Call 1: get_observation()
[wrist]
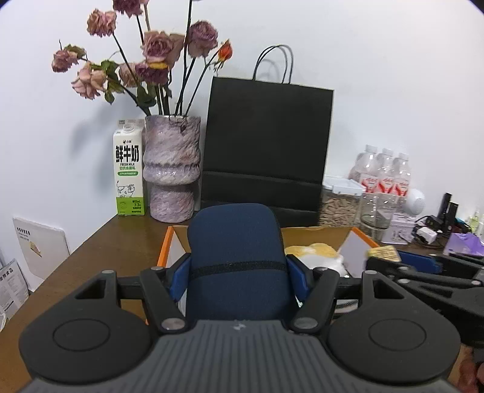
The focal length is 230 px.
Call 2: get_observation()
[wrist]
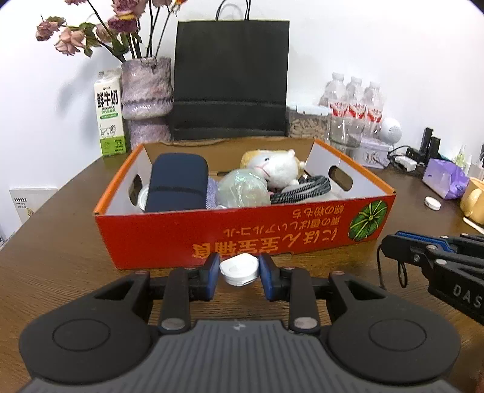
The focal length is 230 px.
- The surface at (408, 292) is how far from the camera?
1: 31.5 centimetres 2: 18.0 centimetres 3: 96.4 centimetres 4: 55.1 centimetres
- 2: 18.0 centimetres
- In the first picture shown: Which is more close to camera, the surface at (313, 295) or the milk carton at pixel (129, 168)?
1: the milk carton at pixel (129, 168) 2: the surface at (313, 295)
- 2: the surface at (313, 295)
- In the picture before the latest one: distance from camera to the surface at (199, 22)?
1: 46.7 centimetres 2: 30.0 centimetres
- 2: 30.0 centimetres
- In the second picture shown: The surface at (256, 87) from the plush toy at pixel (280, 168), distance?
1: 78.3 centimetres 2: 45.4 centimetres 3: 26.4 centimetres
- 3: 26.4 centimetres
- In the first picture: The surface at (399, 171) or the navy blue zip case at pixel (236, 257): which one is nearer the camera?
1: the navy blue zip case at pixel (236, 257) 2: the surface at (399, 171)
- 1: the navy blue zip case at pixel (236, 257)
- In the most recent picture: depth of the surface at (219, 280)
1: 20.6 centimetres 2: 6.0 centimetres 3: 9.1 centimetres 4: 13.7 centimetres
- 1: 20.6 centimetres
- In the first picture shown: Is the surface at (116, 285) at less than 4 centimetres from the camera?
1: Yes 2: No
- 2: No
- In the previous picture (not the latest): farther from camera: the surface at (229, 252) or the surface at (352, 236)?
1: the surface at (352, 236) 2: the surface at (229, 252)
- 1: the surface at (352, 236)
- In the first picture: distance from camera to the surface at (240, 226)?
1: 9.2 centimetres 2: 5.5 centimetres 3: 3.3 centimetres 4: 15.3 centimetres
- 4: 15.3 centimetres
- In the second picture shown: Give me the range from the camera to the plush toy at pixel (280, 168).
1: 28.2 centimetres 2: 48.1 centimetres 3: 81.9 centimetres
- 1: 28.2 centimetres
